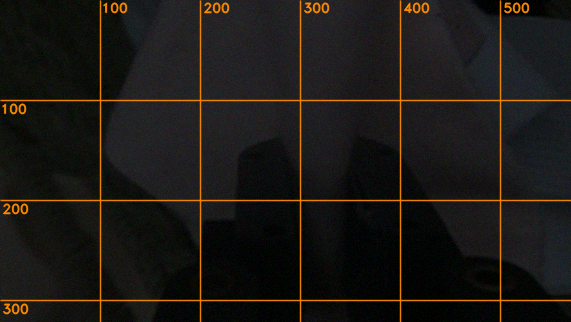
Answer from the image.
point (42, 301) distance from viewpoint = 266 millimetres
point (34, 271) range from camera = 269 millimetres
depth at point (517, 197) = 117 millimetres
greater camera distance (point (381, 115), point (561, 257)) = point (561, 257)
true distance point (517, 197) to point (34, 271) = 226 millimetres
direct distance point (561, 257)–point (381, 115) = 136 millimetres
